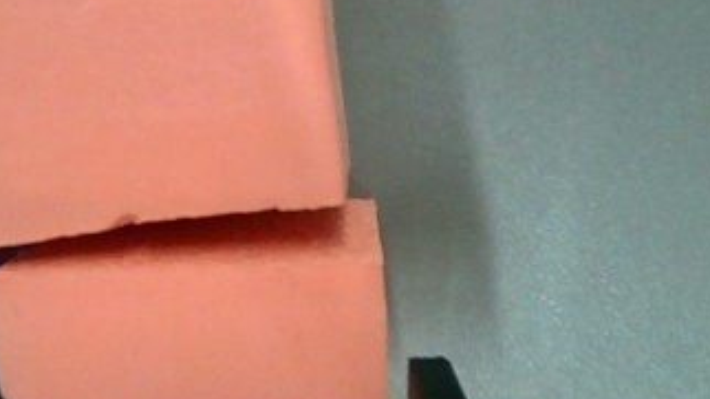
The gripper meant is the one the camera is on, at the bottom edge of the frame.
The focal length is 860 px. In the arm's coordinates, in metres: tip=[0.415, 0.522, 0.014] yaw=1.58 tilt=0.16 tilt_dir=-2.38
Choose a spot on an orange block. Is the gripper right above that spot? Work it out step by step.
Orange block: pixel (192, 367)
Spot straight below the gripper: (213, 384)
Gap right in the image ≈ 0.004 m
Gap up in the image ≈ 0.017 m
Image right, in the arm's axes = (cos(yaw), sin(yaw)) = (cos(1.58), sin(1.58)) = (-0.009, 1.000)
Image up, in the arm's axes = (-sin(yaw), cos(yaw)) = (-1.000, -0.009)
Move = gap right × image right + gap up × image up = 0.004 × (-0.009, 1.000) + 0.017 × (-1.000, -0.009) = (-0.017, 0.004) m
Goal = tip + move = (0.415, 0.522) + (-0.017, 0.004) = (0.398, 0.526) m
Length of the move = √((-0.017)² + 0.004²) = 0.017 m
Lined up (within 0.02 m)? 0.017 < 0.02, so yes
